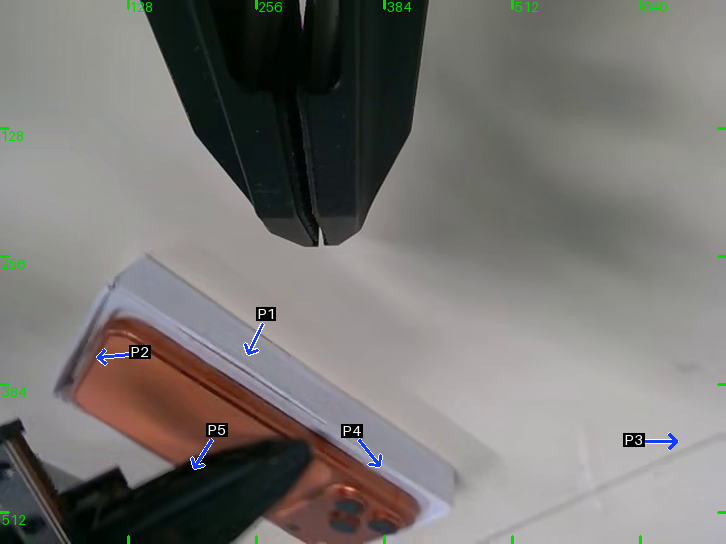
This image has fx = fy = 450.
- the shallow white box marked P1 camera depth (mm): 189
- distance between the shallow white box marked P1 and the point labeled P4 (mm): 76
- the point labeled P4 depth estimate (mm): 198
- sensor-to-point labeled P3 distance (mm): 189
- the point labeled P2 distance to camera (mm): 178
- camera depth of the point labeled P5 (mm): 159
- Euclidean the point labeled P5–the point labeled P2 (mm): 61
